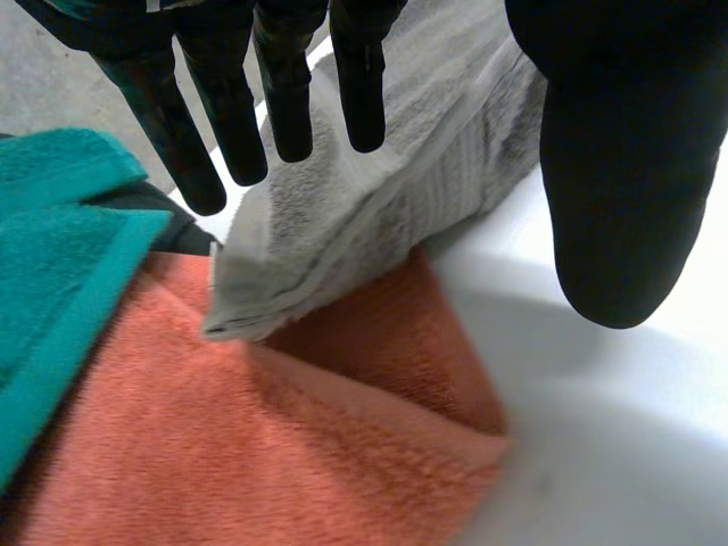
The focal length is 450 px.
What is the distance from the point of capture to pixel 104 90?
1.745 ft

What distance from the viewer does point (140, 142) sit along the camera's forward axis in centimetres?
56.5

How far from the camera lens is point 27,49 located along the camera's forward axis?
19.12 inches

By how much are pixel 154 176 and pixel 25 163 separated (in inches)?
15.20

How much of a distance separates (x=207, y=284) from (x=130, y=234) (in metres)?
0.037

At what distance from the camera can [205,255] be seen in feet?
0.738

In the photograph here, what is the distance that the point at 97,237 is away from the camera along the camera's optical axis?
0.588 ft

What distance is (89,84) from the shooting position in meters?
0.523

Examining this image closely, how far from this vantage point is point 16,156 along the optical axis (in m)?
0.219

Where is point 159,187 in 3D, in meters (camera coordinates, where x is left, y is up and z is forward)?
(0.272, 0.119, 0.588)

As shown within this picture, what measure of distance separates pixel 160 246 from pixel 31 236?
0.169ft

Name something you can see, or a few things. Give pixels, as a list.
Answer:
- orange cloth [284, 432]

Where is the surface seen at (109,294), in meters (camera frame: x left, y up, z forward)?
(0.096, -0.006, 0.166)

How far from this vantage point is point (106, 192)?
229 mm
